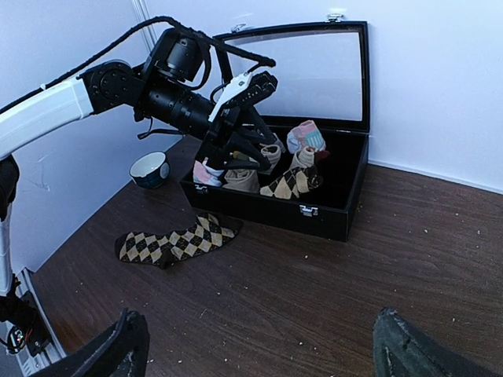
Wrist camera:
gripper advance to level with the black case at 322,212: 30.2 cm
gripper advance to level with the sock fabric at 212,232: 35.9 cm
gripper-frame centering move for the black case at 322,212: Right: 10.5 cm; down: 11.8 cm
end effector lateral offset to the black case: Right: 10.5 cm
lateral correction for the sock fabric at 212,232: Left
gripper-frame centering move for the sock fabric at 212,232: Left: 8.4 cm; down: 19.3 cm
